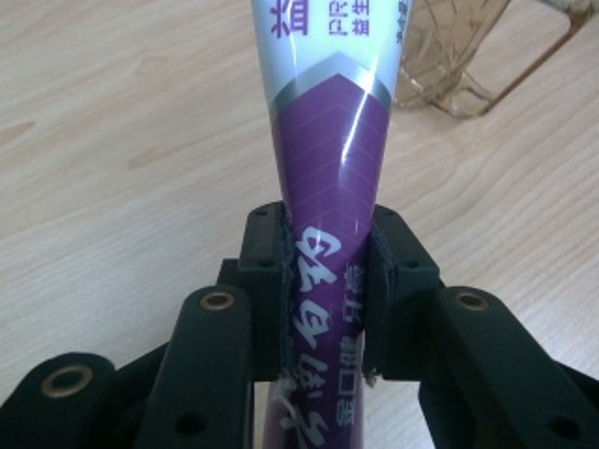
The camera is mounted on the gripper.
- For this image, determine the depth of point (427, 178). Give it in mm. Leave out the unit.
= 222
- Which of point (371, 169) and point (130, 210) is at the front, depth-wise?
= point (371, 169)
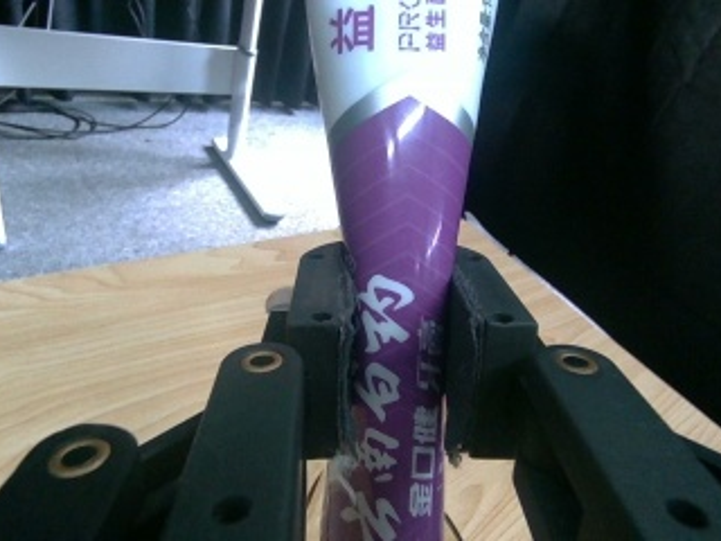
- For this image, determine the depth of the tube seen at (397, 246). Give it in mm. Leave out the unit.
= 84
- Which of point (163, 43) and point (280, 411) is at the front, depth-wise?
= point (280, 411)
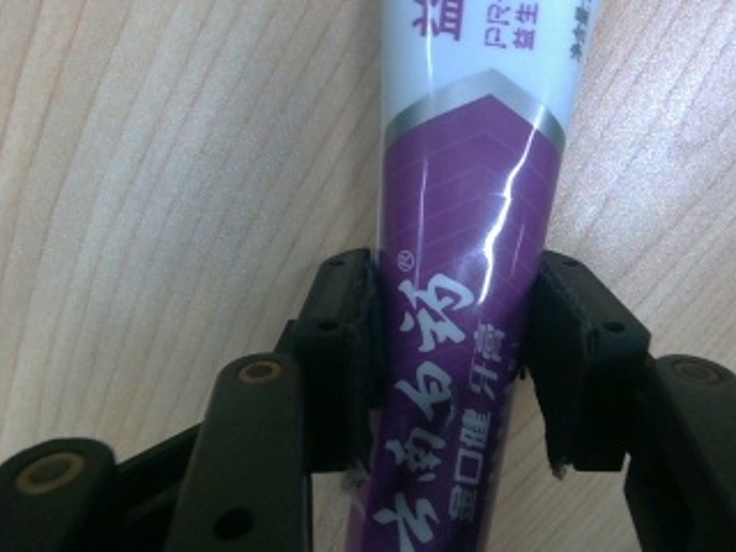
- For this image, determine the depth of the tube seen at (468, 263). Give it in mm. Leave out the unit.
= 72
- Which of point (603, 263) and point (691, 389) is at the front, depth-wise?
= point (691, 389)
